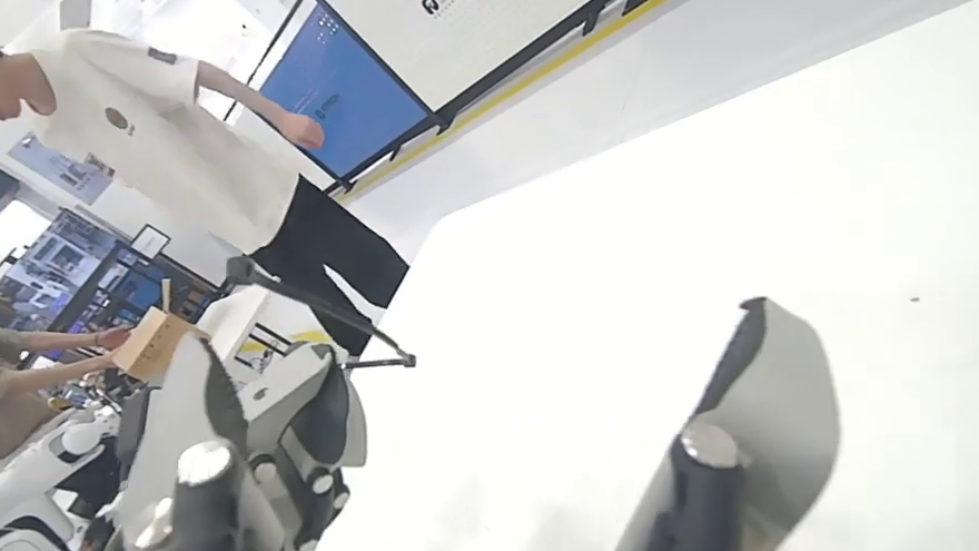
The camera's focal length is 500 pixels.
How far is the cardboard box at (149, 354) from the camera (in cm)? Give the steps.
Actual size ≈ 23.6 cm
Edges: (133, 376), (180, 317)
Size in the image = √((180 - 133)² + (376 - 317)²) = 75 px
Distance from the camera = focal length × actual size / size in the image = 500 × 23.6 / 75 = 157.3 cm
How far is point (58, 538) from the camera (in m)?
1.556
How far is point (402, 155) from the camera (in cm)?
343.2
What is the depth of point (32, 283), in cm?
436.6
